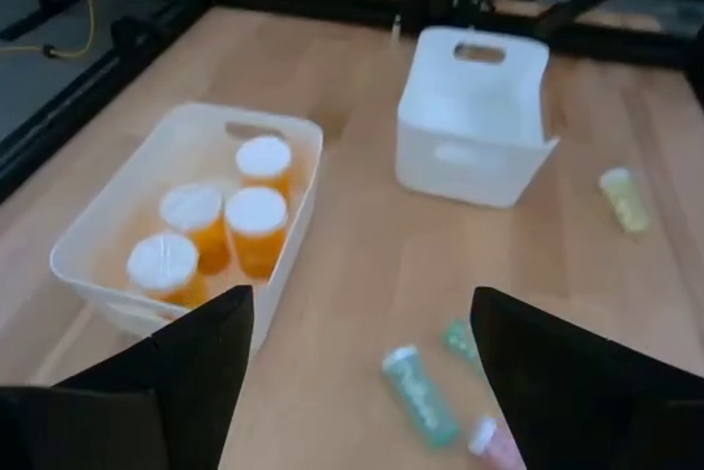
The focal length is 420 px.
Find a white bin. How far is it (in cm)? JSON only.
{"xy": [473, 149], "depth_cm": 36.2}
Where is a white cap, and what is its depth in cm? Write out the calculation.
Pixel: (161, 266)
Edges: (128, 261), (197, 261)
Apparent span = 197 − 128 = 69 px
Real span ≈ 4.4 cm
Depth = focal length × real span / apparent span = 420 × 4.4 / 69 = 26.8 cm
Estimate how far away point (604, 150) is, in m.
0.474
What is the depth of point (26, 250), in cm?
36.9
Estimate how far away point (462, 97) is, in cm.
52.3
